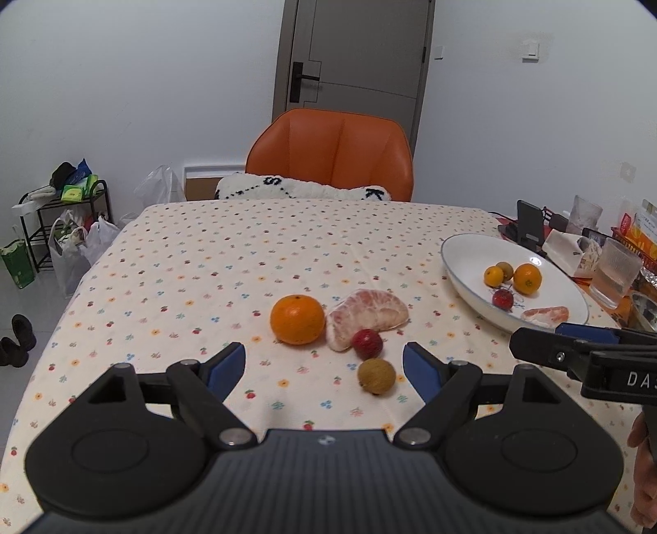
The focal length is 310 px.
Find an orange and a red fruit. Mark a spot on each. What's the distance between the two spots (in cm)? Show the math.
Orange: pixel (297, 318), depth ≈ 22.9 cm
Red fruit: pixel (368, 344), depth ≈ 22.8 cm
Gap in the image plane ≈ 5.7 cm
Depth gap = 22.9 − 22.8 = 0.1 cm
Distance = √(gap in the image plane² + depth gap²) = √(5.7² + 0.1²) = 5.7 cm
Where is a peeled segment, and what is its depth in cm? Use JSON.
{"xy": [366, 316], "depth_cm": 26.2}
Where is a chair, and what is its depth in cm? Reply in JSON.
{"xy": [331, 152], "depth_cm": 84.8}
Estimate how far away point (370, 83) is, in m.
1.494
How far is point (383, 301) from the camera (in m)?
0.277
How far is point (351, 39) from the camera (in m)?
1.322
